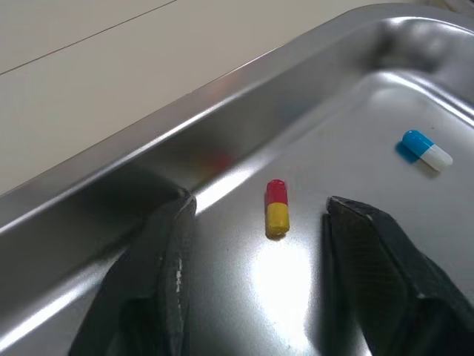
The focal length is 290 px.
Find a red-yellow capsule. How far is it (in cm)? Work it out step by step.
Location: (277, 219)
Edges: (276, 179), (277, 236)
Size in the image = sqrt((277 - 276)^2 + (236 - 179)^2) = 57 px
Actual size ≈ 2.1 cm
Depth = focal length * actual size / size in the image = 290 * 2.1 / 57 = 10.7 cm
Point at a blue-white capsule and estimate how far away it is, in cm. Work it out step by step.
Location: (417, 142)
Edges: (405, 133), (447, 166)
Size in the image = sqrt((447 - 405)^2 + (166 - 133)^2) = 53 px
Actual size ≈ 2.1 cm
Depth = focal length * actual size / size in the image = 290 * 2.1 / 53 = 11.5 cm
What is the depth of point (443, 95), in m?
0.13
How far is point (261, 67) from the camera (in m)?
0.11
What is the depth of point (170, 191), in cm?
10.1
